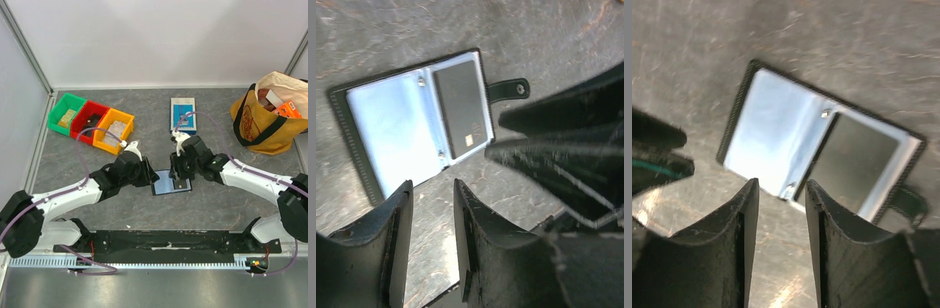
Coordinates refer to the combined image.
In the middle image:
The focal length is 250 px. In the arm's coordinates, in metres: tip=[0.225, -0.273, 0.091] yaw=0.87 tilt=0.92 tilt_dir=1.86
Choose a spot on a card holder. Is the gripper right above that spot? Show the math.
Card holder: at (390, 125)
Where the gripper would land: (381, 168)
Gap right in the image ≈ 0.009 m
Gap up in the image ≈ 0.036 m
Image right, in the arm's axes = (cos(yaw), sin(yaw)) = (cos(0.87), sin(0.87)) = (0.645, 0.764)
Image up, in the arm's axes = (-sin(yaw), cos(yaw)) = (-0.764, 0.645)
Move = gap right * image right + gap up * image up = 0.009 * (0.645, 0.764) + 0.036 * (-0.764, 0.645) = (-0.022, 0.030) m
Target = tip + move = (0.225, -0.273) + (-0.022, 0.030) = (0.203, -0.243) m
Length of the move = sqrt((-0.022)^2 + 0.030^2) = 0.037 m
Lined up (within 0.02 m)? 0.037 >= 0.02, so no
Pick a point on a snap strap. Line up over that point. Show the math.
Snap strap: at (512, 89)
Where the gripper would land: (381, 168)
Gap right in the image ≈ 0.140 m
Gap up in the image ≈ 0.072 m
Image right, in the arm's axes = (cos(yaw), sin(yaw)) = (cos(0.87), sin(0.87)) = (0.645, 0.764)
Image up, in the arm's axes = (-sin(yaw), cos(yaw)) = (-0.764, 0.645)
Move = gap right * image right + gap up * image up = 0.140 * (0.645, 0.764) + 0.072 * (-0.764, 0.645) = (0.035, 0.153) m
Target = tip + move = (0.225, -0.273) + (0.035, 0.153) = (0.260, -0.120) m
Length of the move = sqrt(0.035^2 + 0.153^2) = 0.157 m
Already lined up (within 0.02 m)? 0.157 >= 0.02, so no
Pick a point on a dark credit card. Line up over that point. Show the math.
Dark credit card: at (462, 110)
Where the gripper would land: (381, 168)
Gap right in the image ≈ 0.084 m
Gap up in the image ≈ 0.049 m
Image right, in the arm's axes = (cos(yaw), sin(yaw)) = (cos(0.87), sin(0.87)) = (0.645, 0.764)
Image up, in the arm's axes = (-sin(yaw), cos(yaw)) = (-0.764, 0.645)
Move = gap right * image right + gap up * image up = 0.084 * (0.645, 0.764) + 0.049 * (-0.764, 0.645) = (0.017, 0.096) m
Target = tip + move = (0.225, -0.273) + (0.017, 0.096) = (0.242, -0.177) m
Length of the move = sqrt(0.017^2 + 0.096^2) = 0.097 m
Already lined up (within 0.02 m)? 0.097 >= 0.02, so no
